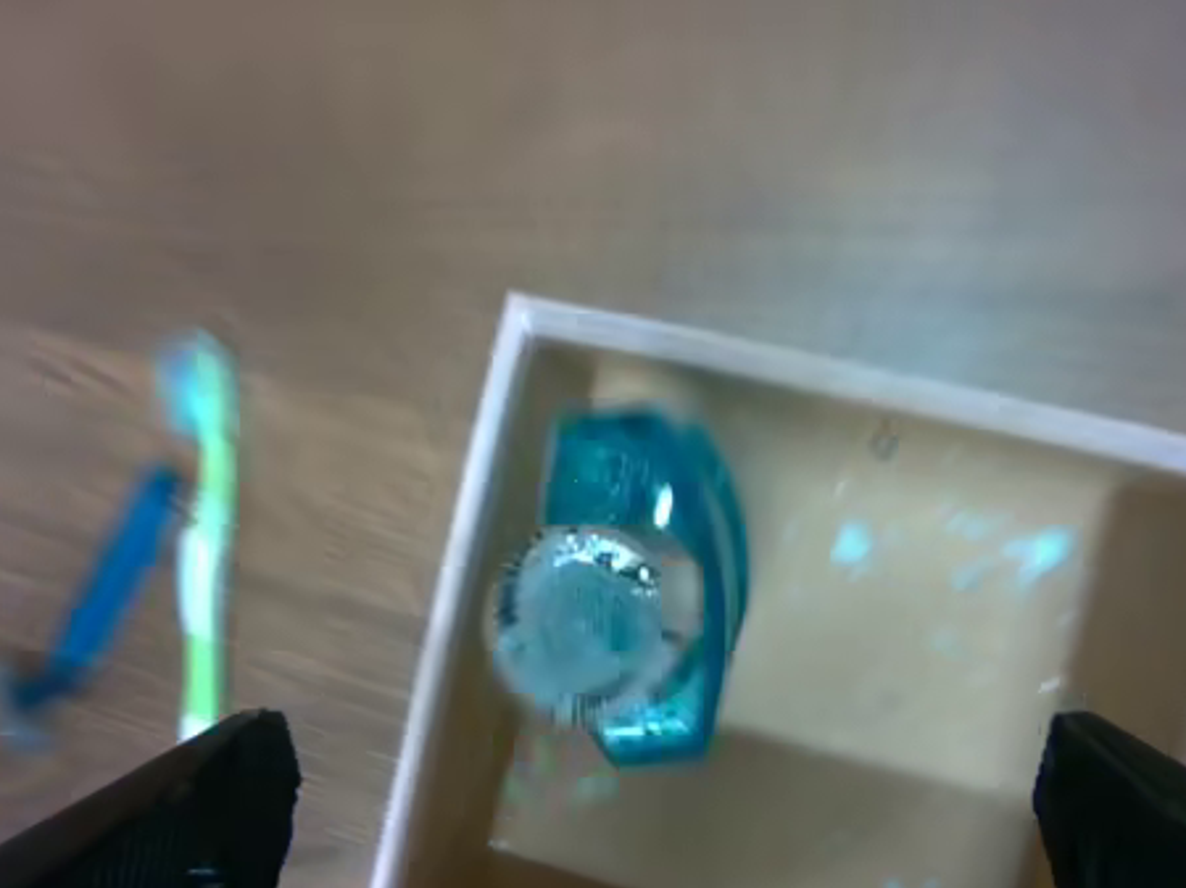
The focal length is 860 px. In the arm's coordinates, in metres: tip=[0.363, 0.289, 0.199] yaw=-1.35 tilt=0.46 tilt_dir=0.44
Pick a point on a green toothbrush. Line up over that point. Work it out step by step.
Green toothbrush: pixel (196, 372)
Where the gripper would land: (681, 672)
Error right in the image ≈ -0.204 m
Error up in the image ≈ 0.069 m
Image right, in the arm's axes = (cos(yaw), sin(yaw)) = (cos(-1.35), sin(-1.35)) = (0.219, -0.976)
Image up, in the arm's axes = (-sin(yaw), cos(yaw)) = (0.976, 0.219)
Move = error right × image right + error up × image up = -0.204 × (0.219, -0.976) + 0.069 × (0.976, 0.219) = (0.023, 0.214) m
Goal = tip + move = (0.363, 0.289) + (0.023, 0.214) = (0.386, 0.503) m
Length of the move = √(0.023² + 0.214²) = 0.215 m
Already lined up (within 0.02 m)? 0.215 ≥ 0.02, so no
